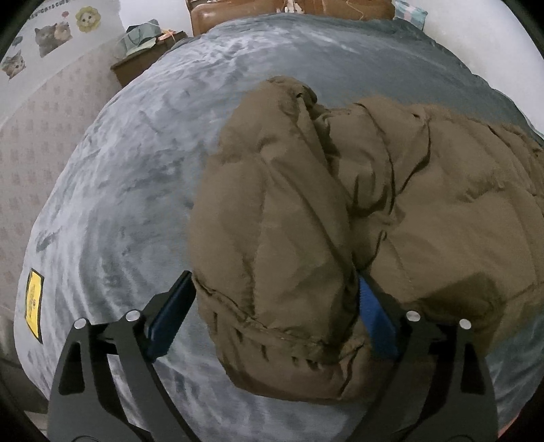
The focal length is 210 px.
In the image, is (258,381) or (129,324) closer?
(129,324)

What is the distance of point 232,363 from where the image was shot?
0.315 ft

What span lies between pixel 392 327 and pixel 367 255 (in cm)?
6.6

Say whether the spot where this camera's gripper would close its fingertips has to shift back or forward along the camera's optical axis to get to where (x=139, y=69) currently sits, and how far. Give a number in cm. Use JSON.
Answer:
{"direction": "forward", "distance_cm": 91.4}

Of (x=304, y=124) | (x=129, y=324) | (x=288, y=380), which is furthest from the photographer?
(x=304, y=124)

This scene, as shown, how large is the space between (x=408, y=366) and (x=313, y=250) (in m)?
0.07

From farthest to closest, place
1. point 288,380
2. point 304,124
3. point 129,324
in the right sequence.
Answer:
1. point 304,124
2. point 288,380
3. point 129,324

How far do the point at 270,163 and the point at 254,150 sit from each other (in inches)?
0.66

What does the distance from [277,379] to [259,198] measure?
0.323 ft

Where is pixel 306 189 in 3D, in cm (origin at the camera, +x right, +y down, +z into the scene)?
(1.8, -1.6, 10.6)

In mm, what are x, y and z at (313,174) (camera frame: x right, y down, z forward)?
(22, -25, 108)

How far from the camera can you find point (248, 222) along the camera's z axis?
4.28 inches

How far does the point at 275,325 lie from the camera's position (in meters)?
0.10

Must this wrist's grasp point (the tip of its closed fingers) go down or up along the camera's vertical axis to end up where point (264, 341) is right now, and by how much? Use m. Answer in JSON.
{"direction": "down", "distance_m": 0.025}

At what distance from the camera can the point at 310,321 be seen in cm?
9.3

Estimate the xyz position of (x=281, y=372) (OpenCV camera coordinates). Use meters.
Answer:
(0.005, 0.078, 0.088)

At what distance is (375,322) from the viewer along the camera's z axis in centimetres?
7.9

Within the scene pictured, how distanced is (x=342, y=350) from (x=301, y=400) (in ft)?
0.13

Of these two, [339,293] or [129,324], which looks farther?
[339,293]

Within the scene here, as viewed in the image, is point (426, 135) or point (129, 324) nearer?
point (129, 324)

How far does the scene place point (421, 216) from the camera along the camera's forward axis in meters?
0.12

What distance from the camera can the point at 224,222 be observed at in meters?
0.11

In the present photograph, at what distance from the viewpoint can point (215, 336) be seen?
0.342 ft

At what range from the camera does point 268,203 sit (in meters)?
0.11

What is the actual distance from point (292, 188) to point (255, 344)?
0.271ft

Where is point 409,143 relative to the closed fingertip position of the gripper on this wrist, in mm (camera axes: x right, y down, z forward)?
(112, -97, 4)

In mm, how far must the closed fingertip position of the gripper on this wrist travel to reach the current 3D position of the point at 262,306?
33
